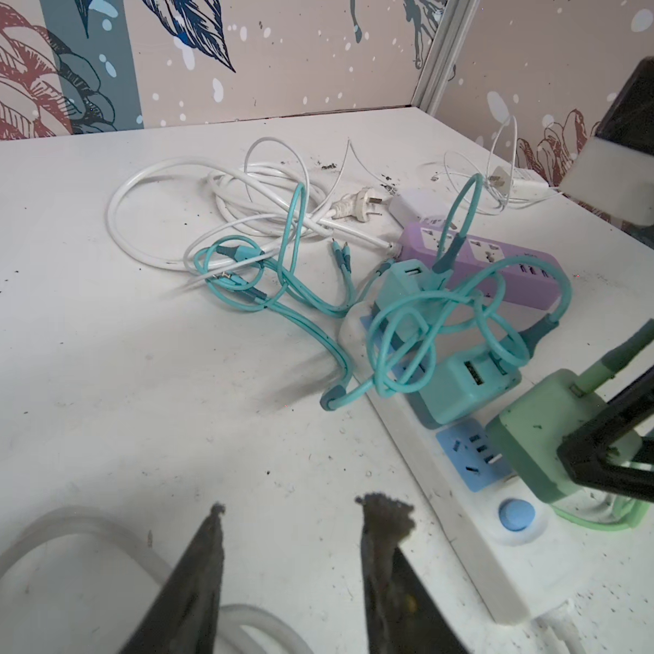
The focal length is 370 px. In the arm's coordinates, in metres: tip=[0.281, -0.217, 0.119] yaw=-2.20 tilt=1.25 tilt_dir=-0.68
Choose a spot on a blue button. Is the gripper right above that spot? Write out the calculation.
Blue button: at (515, 512)
Going straight down, the gripper lands at: (246, 612)
Error right in the picture ≈ 0.135 m
Error up in the picture ≈ 0.037 m
Picture right, in the arm's axes = (cos(yaw), sin(yaw)) = (cos(-2.20), sin(-2.20)) = (-0.589, -0.808)
Picture up, in the arm's axes = (-sin(yaw), cos(yaw)) = (0.808, -0.589)
Move = error right × picture right + error up × picture up = 0.135 × (-0.589, -0.808) + 0.037 × (0.808, -0.589) = (-0.050, -0.131) m
New position = tip + move = (0.281, -0.217) + (-0.050, -0.131) = (0.231, -0.348) m
Length of the move = √((-0.050)² + (-0.131)²) = 0.140 m
Lined up (within 0.02 m)? 0.140 ≥ 0.02, so no
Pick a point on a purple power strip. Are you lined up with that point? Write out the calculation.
Purple power strip: at (533, 289)
Going straight down, the gripper lands at: (246, 612)
Error right in the picture ≈ 0.255 m
Error up in the picture ≈ 0.235 m
Picture right, in the arm's axes = (cos(yaw), sin(yaw)) = (cos(-2.20), sin(-2.20)) = (-0.589, -0.808)
Picture up, in the arm's axes = (-sin(yaw), cos(yaw)) = (0.808, -0.589)
Move = error right × picture right + error up × picture up = 0.255 × (-0.589, -0.808) + 0.235 × (0.808, -0.589) = (0.040, -0.344) m
New position = tip + move = (0.281, -0.217) + (0.040, -0.344) = (0.321, -0.561) m
Length of the move = √(0.040² + (-0.344)²) = 0.346 m
Lined up (within 0.02 m)? 0.346 ≥ 0.02, so no
